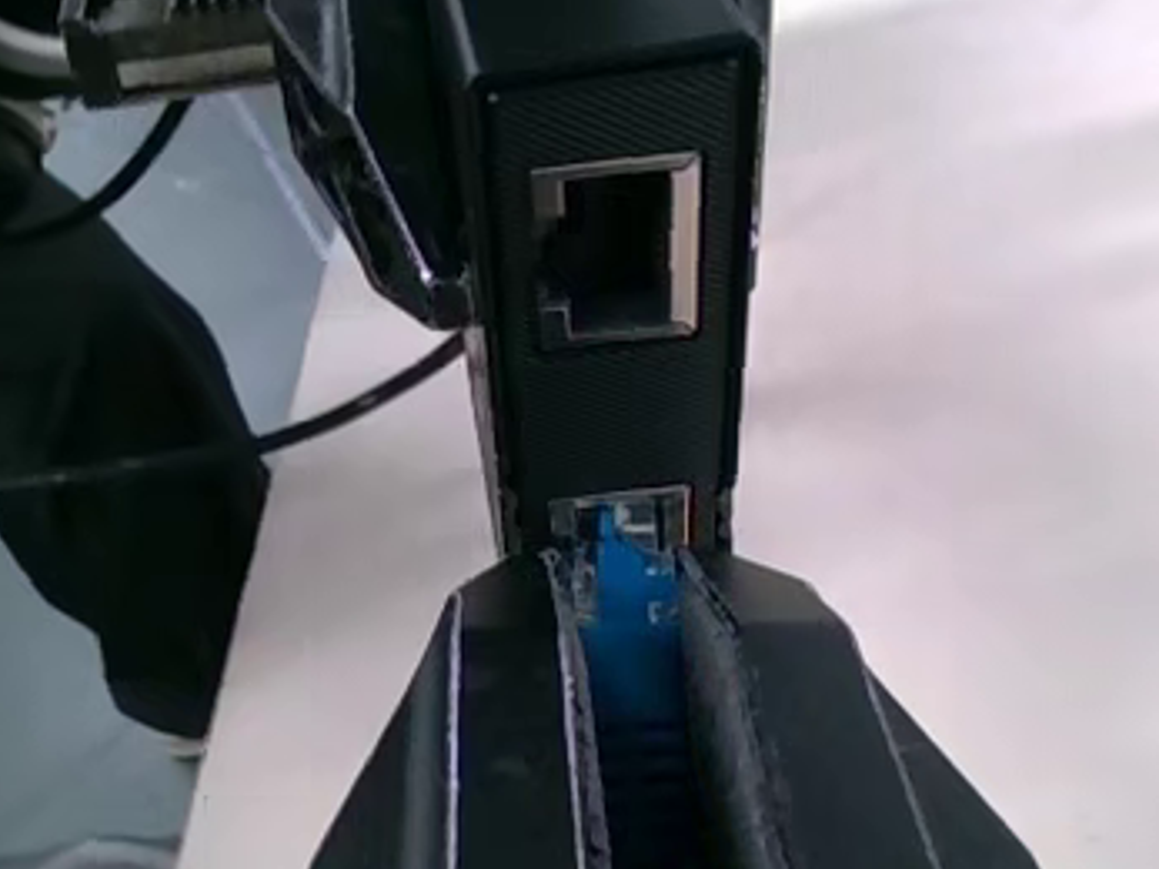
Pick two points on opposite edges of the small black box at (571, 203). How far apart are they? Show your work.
Actual size ~ 2.0 cm
Opposite edges: (469, 217), (757, 179)
Size in pixels = sqrt((757 - 469)**2 + (217 - 179)**2) = 290 px
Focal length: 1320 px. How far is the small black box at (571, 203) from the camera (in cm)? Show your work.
Distance from the camera = focal length * actual size / size in pixels = 1320 * 2.0 / 290 = 9.1 cm
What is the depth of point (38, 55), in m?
0.280
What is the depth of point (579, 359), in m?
0.096
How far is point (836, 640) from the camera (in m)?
0.081
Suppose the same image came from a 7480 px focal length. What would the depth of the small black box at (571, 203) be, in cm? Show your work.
Distance from the camera = focal length * actual size / size in pixels = 7480 * 2.0 / 290 = 51.6 cm
